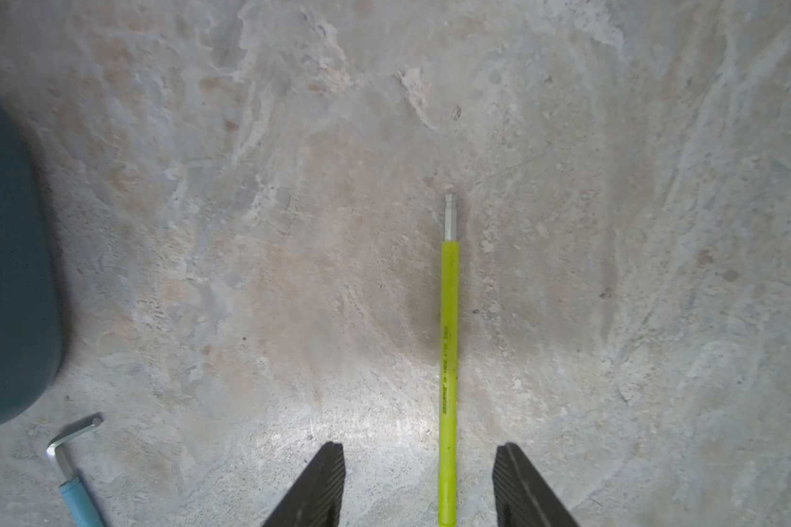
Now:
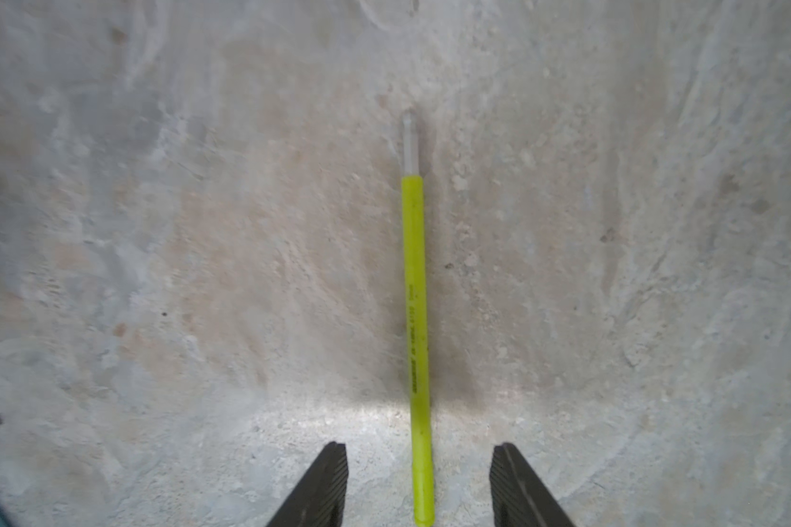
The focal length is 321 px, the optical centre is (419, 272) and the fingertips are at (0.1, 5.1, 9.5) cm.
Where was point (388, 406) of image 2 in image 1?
[420, 424]
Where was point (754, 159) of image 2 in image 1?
[725, 238]
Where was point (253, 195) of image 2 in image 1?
[323, 248]
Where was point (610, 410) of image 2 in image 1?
[607, 437]
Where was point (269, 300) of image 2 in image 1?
[329, 332]
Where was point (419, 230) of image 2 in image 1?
[454, 283]
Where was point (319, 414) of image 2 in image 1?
[363, 428]
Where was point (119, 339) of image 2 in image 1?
[205, 357]
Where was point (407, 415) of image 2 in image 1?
[436, 432]
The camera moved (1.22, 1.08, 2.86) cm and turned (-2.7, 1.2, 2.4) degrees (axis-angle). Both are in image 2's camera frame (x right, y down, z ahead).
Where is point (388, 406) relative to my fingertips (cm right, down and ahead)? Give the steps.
Same point in image 1: (420, 424)
Lens distortion: small
Corrected for the turn = (420, 424) rotated by (2.7, -1.2, -2.4) degrees = (419, 406)
Parallax in x = 419 - 388 = 31 px
Pixels from centre = 419 - 419 = 0 px
Depth = (focal length · move right - pixels from centre · move ahead) / parallax = (321 · 1.22 - 0 · 2.86) / 31 = (391.62 - 0) / 31 = 391.62 / 31 = 12.6 cm
Right of the camera ≈ -1.2 cm
Down from the camera ≈ 4.9 cm
From the fingertips = (right, down, depth) - fingertips = (-1.2, 4.9, 12.6) - (0.1, 5.1, 9.5) = (-1.3, -0.2, 3.1) cm
Between the fingers? no
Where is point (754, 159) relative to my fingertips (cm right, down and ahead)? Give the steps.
Same point in image 1: (725, 238)
Lens distortion: small, but non-square pixels can throw off triangulation
Estimated depth ≈ 11.0 cm
Right of the camera ≈ 11.5 cm
Down from the camera ≈ -3.6 cm
From the fingertips = (right, down, depth) - fingertips = (11.5, -3.6, 11.0) - (0.1, 5.1, 9.5) = (11.4, -8.7, 1.5) cm
Between the fingers? no
